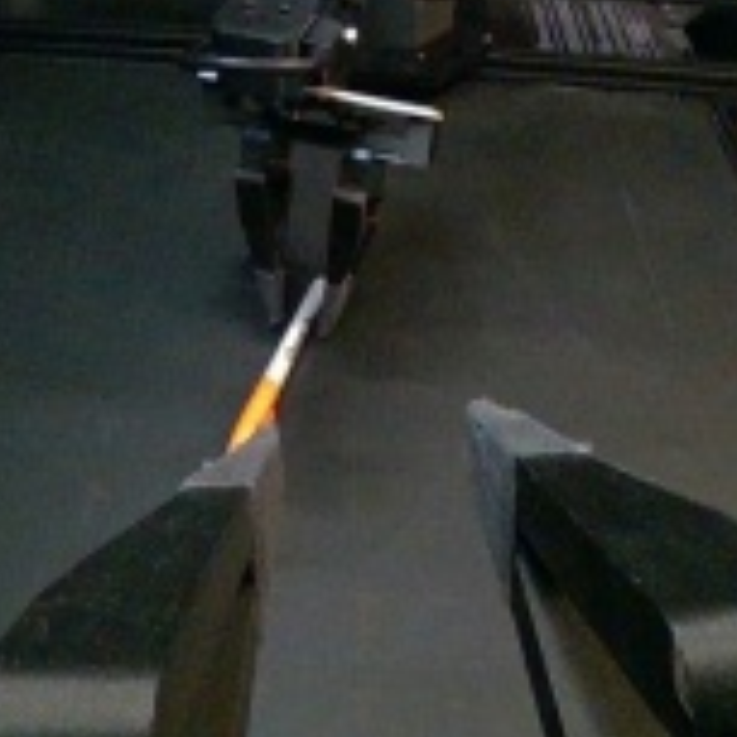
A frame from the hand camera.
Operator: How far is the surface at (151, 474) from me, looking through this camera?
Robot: 17.0 in.
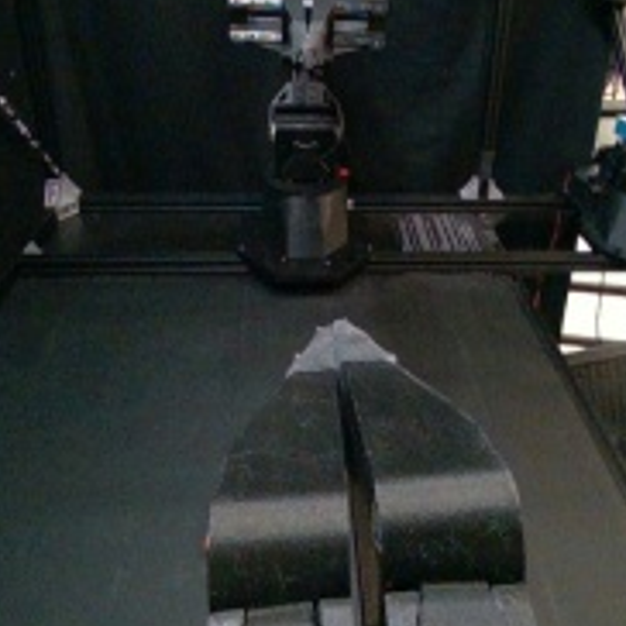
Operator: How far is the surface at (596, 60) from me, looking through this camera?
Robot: 34.6 in.
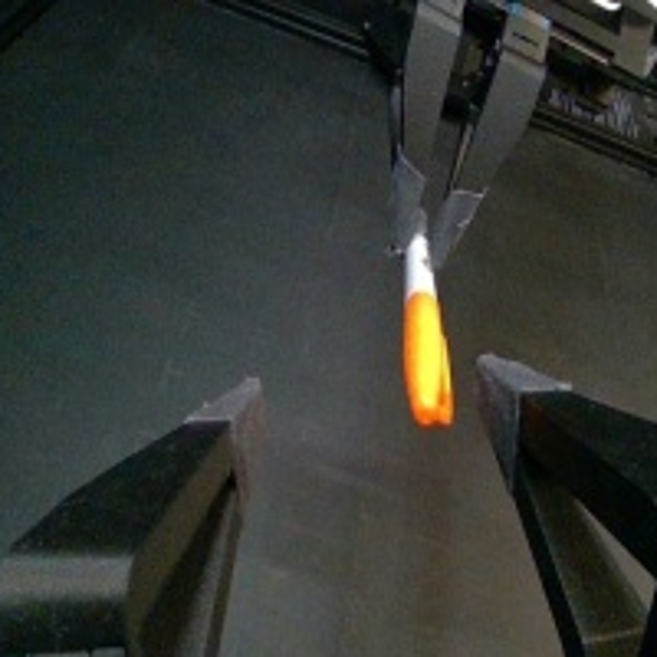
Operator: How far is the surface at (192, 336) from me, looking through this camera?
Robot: 15.2 in.
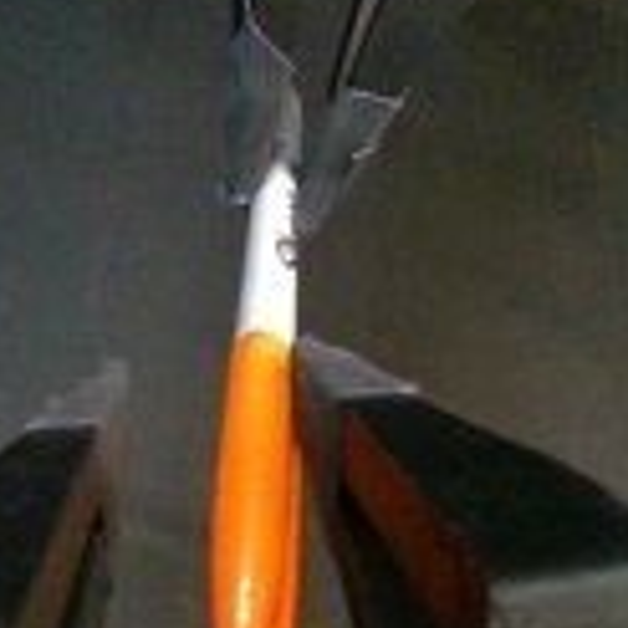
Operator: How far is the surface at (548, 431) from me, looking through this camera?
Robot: 16.2 in.
